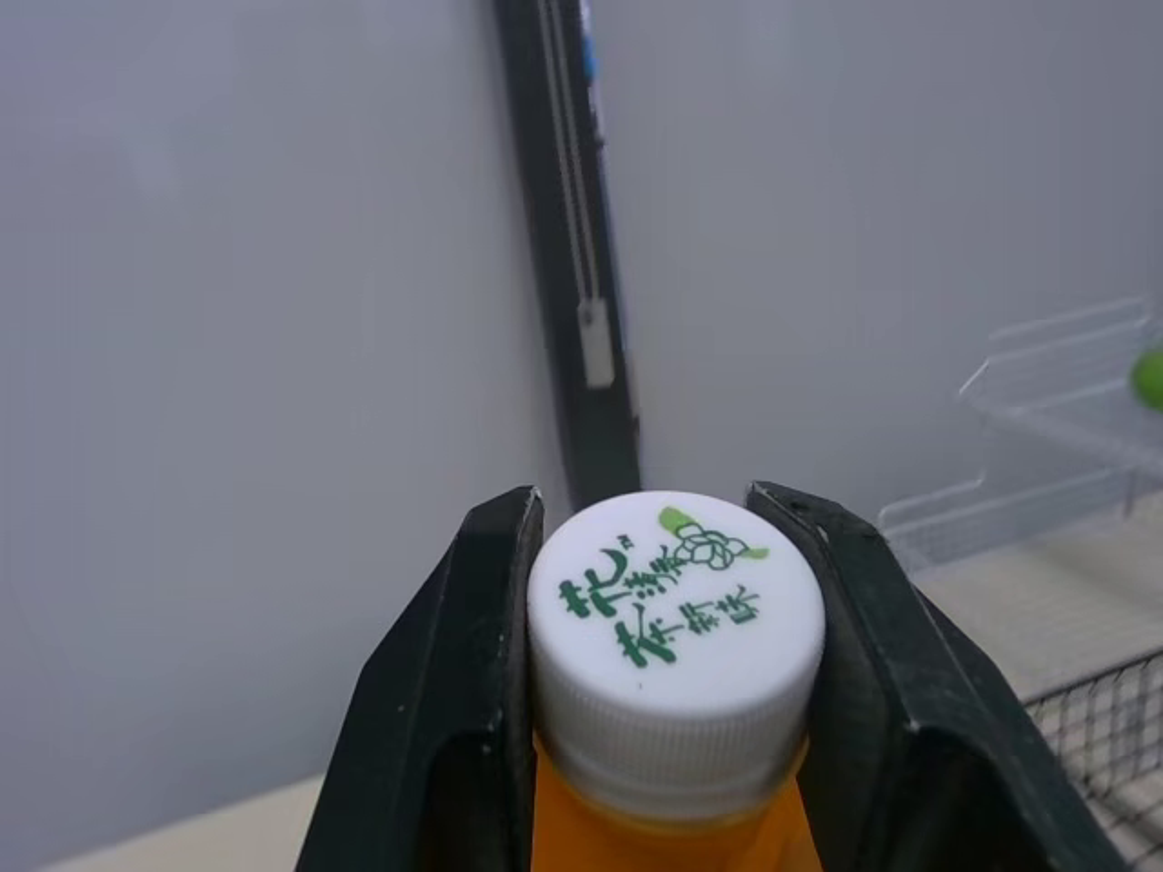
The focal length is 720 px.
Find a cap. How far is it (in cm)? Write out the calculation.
Position in the image: (676, 609)
Endpoints: (676, 493), (676, 820)
Apparent size = 820 - 493 = 327 px
Actual size: about 3.5 cm
Distance = focal length * actual size / apparent size = 720 * 3.5 / 327 = 7.7 cm
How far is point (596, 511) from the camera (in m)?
0.085
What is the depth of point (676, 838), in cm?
7.4
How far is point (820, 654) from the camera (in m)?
0.070
